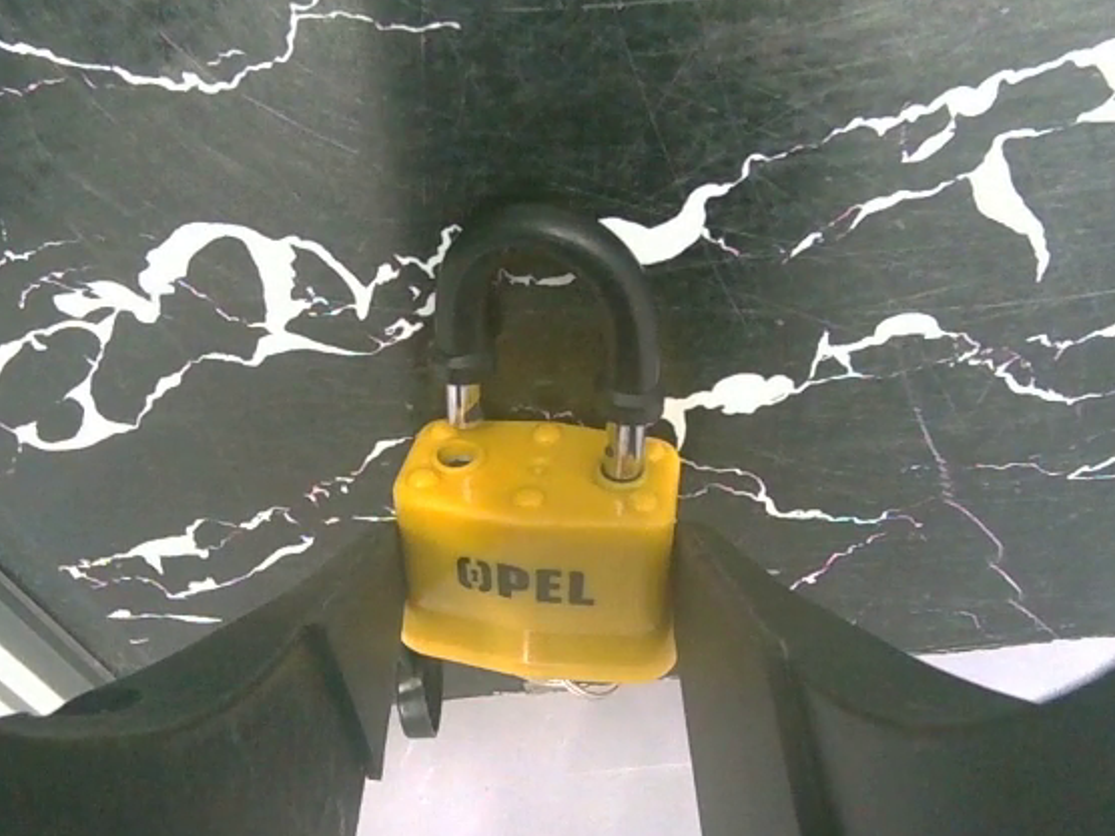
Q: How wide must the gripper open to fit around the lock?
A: 4.0 cm.
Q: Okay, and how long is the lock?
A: 7.1 cm.
